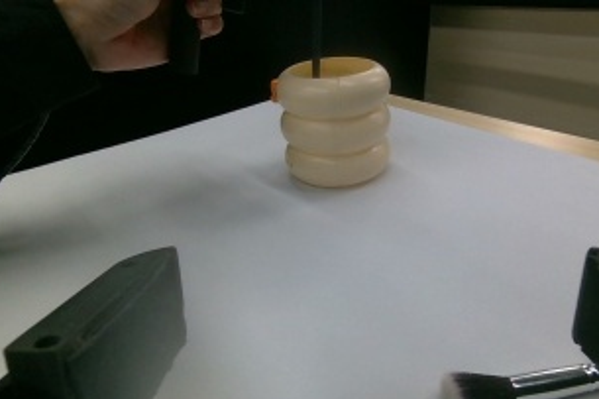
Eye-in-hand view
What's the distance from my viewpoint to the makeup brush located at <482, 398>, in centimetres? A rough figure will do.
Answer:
Looks like 19 centimetres.
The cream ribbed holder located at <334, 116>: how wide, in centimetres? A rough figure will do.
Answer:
9 centimetres or so.
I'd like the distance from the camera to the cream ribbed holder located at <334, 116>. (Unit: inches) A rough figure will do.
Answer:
The camera is 14 inches from the cream ribbed holder located at <334, 116>.
